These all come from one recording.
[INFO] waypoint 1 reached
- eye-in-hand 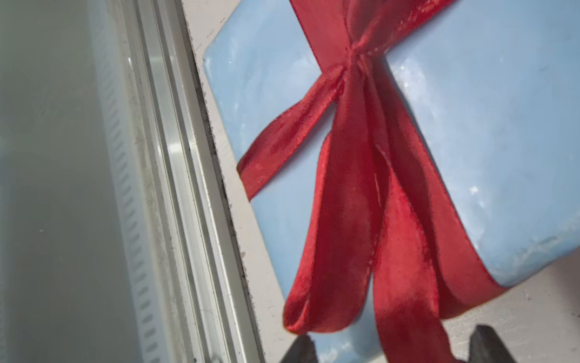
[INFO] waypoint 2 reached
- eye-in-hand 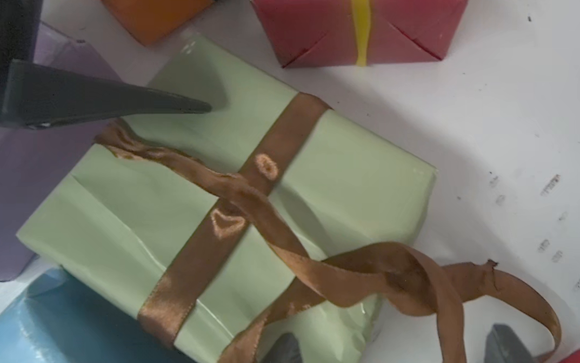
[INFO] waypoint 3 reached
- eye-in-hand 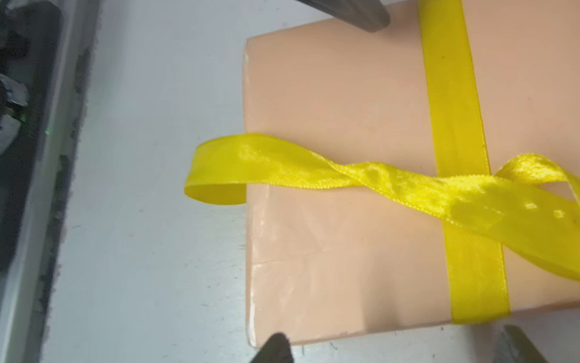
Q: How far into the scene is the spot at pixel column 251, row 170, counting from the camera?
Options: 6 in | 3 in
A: 6 in
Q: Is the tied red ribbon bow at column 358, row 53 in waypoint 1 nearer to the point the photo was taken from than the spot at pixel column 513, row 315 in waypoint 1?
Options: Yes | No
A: Yes
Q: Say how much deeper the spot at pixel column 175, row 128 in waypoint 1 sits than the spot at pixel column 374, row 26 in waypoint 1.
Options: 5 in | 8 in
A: 8 in
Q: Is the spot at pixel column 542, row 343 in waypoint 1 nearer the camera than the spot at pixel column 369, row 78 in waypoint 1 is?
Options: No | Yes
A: No
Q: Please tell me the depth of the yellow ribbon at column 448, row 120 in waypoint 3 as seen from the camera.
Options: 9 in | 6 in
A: 6 in
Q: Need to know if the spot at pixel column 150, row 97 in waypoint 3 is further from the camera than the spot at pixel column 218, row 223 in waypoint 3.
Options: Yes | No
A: Yes
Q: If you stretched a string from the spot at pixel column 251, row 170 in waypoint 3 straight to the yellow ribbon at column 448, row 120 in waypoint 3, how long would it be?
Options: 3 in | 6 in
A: 3 in
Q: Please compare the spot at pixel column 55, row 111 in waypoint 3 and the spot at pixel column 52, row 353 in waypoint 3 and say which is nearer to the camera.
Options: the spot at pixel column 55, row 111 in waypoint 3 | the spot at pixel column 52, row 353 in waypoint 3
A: the spot at pixel column 52, row 353 in waypoint 3
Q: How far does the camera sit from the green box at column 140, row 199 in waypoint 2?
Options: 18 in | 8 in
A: 8 in
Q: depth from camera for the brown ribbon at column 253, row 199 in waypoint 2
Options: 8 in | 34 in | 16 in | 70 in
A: 8 in
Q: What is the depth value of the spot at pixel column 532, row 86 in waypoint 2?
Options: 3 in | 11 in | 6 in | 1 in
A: 11 in
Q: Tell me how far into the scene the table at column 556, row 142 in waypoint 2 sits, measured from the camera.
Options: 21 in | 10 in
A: 10 in
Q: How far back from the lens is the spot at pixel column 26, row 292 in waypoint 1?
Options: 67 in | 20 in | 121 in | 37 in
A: 20 in
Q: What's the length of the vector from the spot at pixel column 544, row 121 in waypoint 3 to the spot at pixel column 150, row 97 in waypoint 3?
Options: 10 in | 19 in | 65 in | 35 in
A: 10 in
